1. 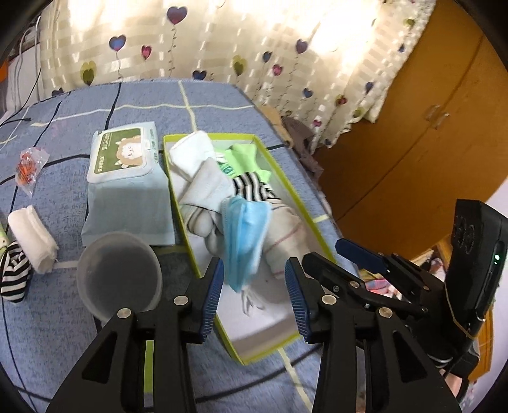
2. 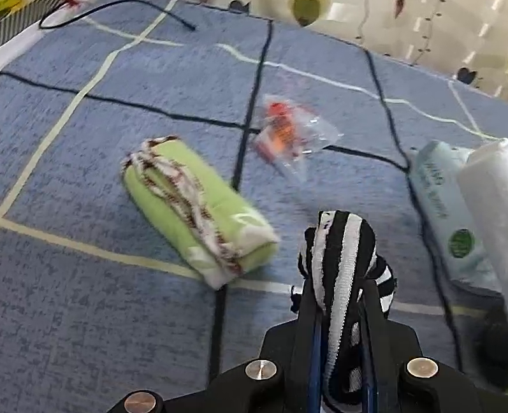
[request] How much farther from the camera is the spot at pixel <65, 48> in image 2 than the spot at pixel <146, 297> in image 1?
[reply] 269 millimeters
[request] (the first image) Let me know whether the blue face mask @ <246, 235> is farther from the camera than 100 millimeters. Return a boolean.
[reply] true
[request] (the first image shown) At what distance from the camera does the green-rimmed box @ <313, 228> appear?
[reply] 242 millimeters
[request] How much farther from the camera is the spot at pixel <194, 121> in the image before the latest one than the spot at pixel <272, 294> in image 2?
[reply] 84 millimeters
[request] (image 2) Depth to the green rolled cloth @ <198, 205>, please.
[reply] 231 millimeters
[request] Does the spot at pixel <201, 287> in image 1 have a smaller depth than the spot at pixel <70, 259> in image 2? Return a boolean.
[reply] true
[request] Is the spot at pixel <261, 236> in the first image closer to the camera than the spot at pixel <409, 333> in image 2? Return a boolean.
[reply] false
